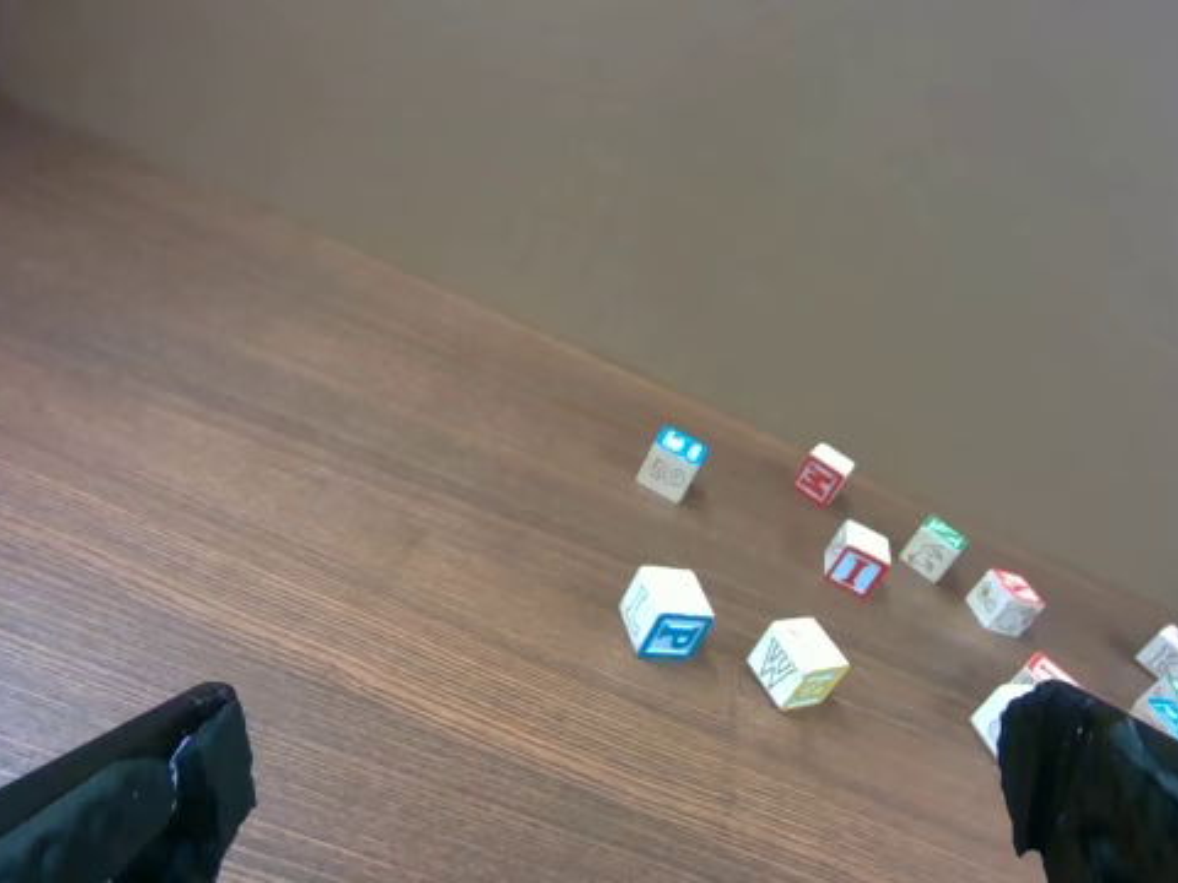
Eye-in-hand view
Does the cube at (798, 663) measure wider than 2 cm across?
Answer: yes
Distance of the cube at (798, 663) from the lens, in centimetres?
Answer: roughly 37 cm
